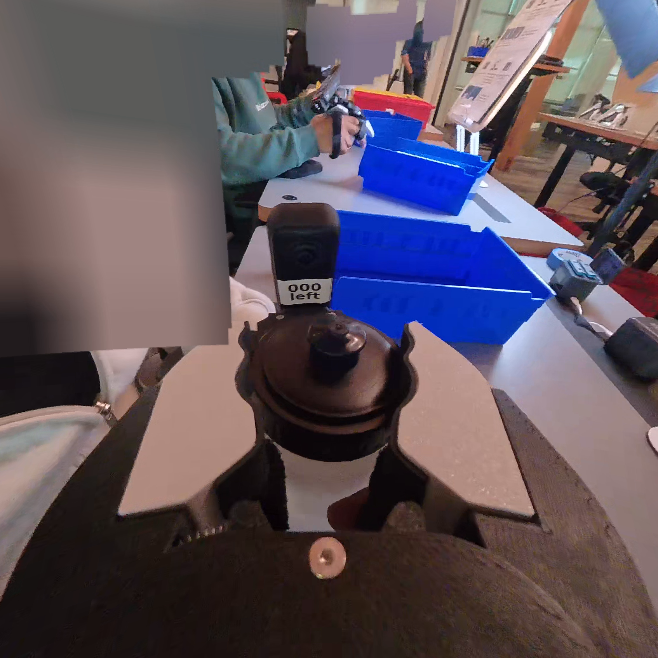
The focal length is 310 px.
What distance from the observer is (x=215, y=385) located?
89 millimetres

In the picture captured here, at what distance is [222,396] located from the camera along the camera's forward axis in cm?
8.5

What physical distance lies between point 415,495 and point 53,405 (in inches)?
10.09

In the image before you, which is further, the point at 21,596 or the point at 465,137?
the point at 465,137

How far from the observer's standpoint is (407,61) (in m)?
3.057

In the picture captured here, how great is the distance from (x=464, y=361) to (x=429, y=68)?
6685mm

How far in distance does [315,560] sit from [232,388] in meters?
0.051

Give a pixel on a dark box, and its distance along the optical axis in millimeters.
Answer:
[648, 349], 441 millimeters

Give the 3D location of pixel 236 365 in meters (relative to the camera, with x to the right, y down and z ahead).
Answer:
(-0.029, 0.012, 0.098)

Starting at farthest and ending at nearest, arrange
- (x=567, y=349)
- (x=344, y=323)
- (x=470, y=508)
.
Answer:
(x=567, y=349) → (x=344, y=323) → (x=470, y=508)

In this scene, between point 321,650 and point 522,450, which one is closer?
point 321,650

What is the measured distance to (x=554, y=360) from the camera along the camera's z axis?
0.464 m

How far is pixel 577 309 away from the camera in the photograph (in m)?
0.567

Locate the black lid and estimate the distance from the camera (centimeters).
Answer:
(317, 393), 10.8 centimeters

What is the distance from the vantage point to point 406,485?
69 mm

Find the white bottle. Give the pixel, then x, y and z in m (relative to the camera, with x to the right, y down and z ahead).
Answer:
(313, 490), at (-0.015, 0.149, 0.280)

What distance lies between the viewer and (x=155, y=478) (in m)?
0.064

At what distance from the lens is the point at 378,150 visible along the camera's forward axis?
788 mm

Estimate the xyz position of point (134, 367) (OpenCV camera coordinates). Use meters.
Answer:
(-0.159, 0.033, 0.252)

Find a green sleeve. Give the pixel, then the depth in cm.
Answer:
(260, 138), 79.6 cm

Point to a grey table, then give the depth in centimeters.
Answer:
[559, 393], 41.3 centimeters

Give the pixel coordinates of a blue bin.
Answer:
(430, 284)
